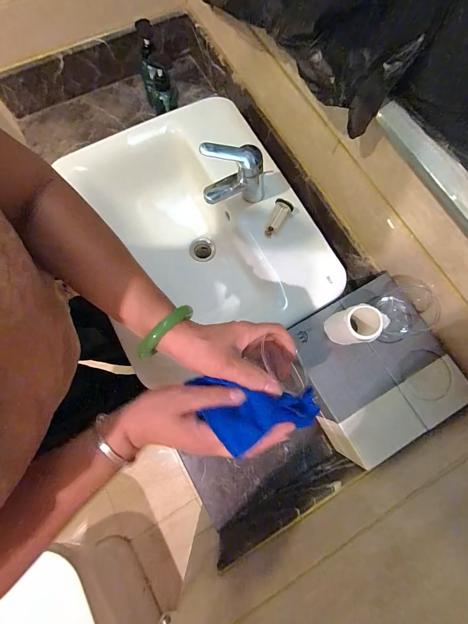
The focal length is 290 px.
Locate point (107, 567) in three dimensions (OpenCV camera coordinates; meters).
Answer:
(-0.435, 0.877, 0.985)

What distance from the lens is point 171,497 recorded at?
1.123 meters

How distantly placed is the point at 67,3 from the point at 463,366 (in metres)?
1.088

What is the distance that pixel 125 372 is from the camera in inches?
19.52

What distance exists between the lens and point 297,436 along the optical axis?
578 mm

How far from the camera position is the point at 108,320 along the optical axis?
20.37 inches

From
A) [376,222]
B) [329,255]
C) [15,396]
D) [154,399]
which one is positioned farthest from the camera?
[329,255]

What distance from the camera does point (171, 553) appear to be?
101.3 cm

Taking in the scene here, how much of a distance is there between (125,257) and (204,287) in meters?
0.376

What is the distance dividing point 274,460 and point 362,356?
0.268 meters

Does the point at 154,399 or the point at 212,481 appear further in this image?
the point at 212,481

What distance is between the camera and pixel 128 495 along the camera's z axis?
1142 millimetres

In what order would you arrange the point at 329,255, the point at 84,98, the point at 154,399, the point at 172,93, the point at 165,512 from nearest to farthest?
1. the point at 154,399
2. the point at 329,255
3. the point at 172,93
4. the point at 84,98
5. the point at 165,512

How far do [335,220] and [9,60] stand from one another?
2.717ft

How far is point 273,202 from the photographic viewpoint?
1.898 ft

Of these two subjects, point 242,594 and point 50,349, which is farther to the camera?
point 242,594

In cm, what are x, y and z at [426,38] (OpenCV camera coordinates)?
(19.6, -27.8, 29.2)

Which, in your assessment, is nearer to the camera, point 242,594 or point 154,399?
point 154,399

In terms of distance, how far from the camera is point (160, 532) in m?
1.060

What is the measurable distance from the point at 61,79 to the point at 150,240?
0.467 m

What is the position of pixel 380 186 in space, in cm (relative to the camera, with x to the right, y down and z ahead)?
(23.2, -19.9, 45.5)

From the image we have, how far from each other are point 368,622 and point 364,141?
56.1 centimetres

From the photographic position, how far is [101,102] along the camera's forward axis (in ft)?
2.508
